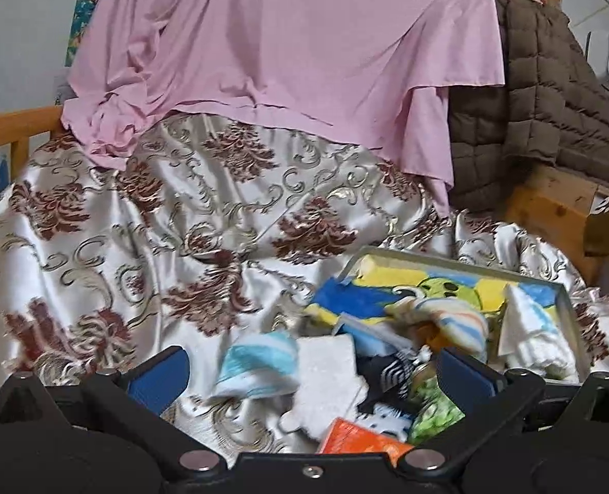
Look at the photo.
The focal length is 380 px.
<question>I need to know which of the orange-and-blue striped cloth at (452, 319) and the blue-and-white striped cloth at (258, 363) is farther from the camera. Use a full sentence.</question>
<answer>For the orange-and-blue striped cloth at (452, 319) versus the blue-and-white striped cloth at (258, 363), the deeper object is the orange-and-blue striped cloth.</answer>
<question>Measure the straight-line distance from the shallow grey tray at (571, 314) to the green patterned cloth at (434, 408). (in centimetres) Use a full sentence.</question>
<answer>A straight line from the shallow grey tray at (571, 314) to the green patterned cloth at (434, 408) would be 30.9 cm long.</answer>
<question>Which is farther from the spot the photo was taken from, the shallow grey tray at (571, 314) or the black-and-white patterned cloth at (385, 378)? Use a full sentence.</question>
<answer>Between the shallow grey tray at (571, 314) and the black-and-white patterned cloth at (385, 378), the one lying at greater depth is the shallow grey tray.</answer>
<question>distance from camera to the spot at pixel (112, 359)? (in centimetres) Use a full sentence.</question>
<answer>The distance between the lens and the spot at pixel (112, 359) is 30.0 cm.</answer>
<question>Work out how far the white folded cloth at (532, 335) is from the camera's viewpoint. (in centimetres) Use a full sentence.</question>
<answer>From the viewpoint of this photo, the white folded cloth at (532, 335) is 35.5 cm away.</answer>
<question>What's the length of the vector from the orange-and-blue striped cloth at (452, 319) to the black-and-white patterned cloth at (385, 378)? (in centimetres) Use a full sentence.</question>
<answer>The straight-line distance between the orange-and-blue striped cloth at (452, 319) and the black-and-white patterned cloth at (385, 378) is 10.2 cm.</answer>
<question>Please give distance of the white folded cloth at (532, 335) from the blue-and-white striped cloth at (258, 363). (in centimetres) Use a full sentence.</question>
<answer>Going straight from the white folded cloth at (532, 335) to the blue-and-white striped cloth at (258, 363) covers 28.9 cm.</answer>
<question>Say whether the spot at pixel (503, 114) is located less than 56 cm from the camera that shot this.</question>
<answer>No</answer>
